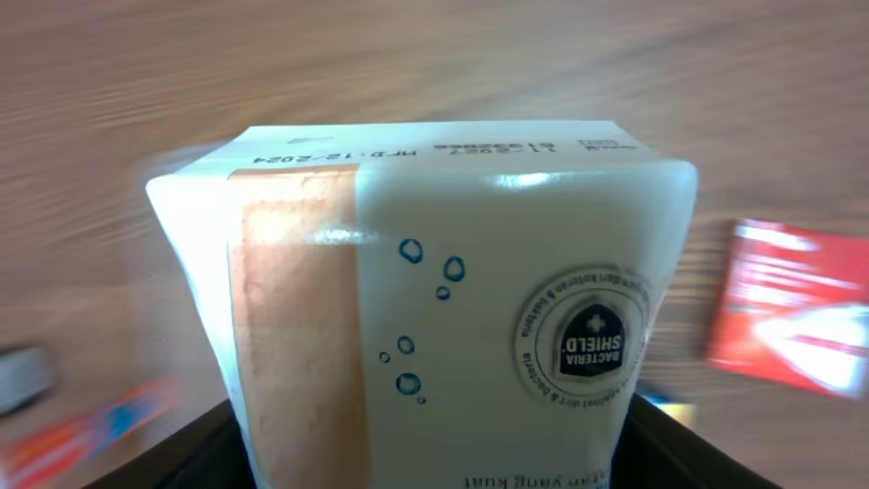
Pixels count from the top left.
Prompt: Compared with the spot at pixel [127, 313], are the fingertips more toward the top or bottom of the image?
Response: bottom

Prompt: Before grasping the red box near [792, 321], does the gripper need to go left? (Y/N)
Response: N

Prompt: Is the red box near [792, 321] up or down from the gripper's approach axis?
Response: down

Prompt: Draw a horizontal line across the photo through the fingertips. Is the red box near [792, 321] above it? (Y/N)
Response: Y

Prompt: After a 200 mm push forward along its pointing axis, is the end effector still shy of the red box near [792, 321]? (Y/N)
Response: N

